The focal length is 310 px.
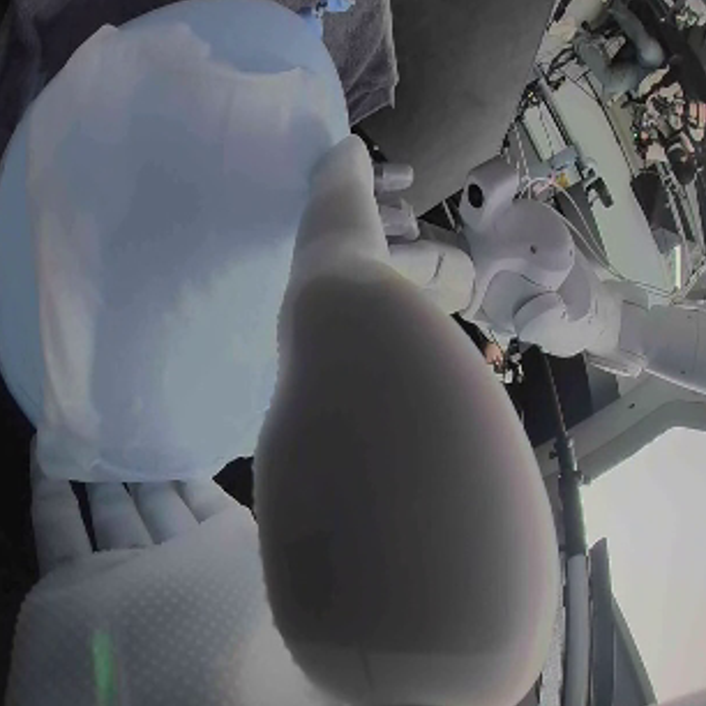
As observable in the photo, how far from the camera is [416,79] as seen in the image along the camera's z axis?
0.262 m

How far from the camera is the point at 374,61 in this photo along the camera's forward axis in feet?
0.681

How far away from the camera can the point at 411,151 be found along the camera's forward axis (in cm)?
39.2

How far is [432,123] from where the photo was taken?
35.0cm

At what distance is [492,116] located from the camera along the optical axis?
39.3cm
